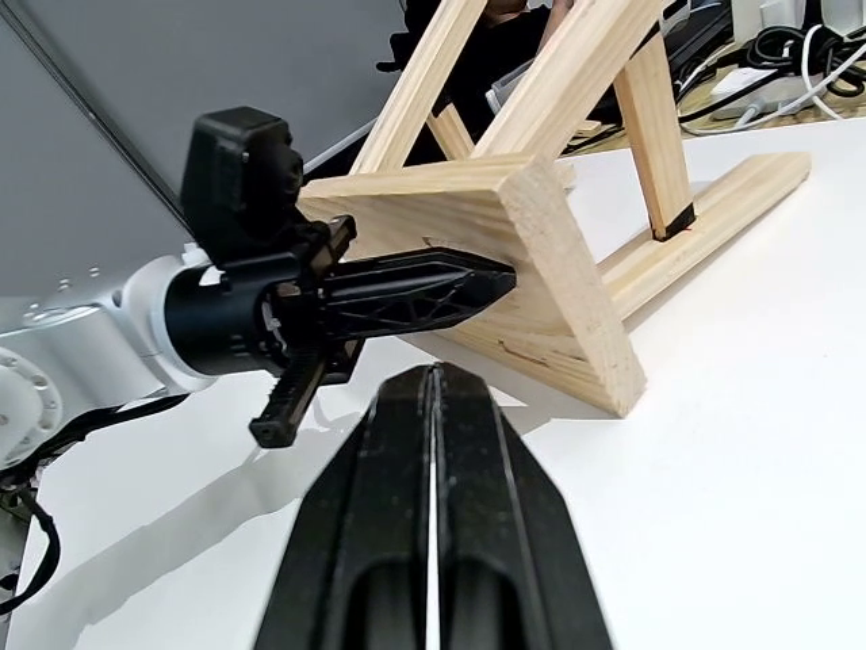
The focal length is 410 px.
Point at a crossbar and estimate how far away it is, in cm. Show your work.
Position in the image: (656, 149)
Opposite edges: (629, 142), (679, 133)
Size in the image = √((679 − 629)² + (142 − 133)²) = 51 px
Physical size ≈ 3.0 cm
Depth = focal length × physical size ÷ size in the image = 410 × 3.0 ÷ 51 = 24.1 cm
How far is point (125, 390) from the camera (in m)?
0.186
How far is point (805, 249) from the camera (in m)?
0.233
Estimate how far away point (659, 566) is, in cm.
15.8
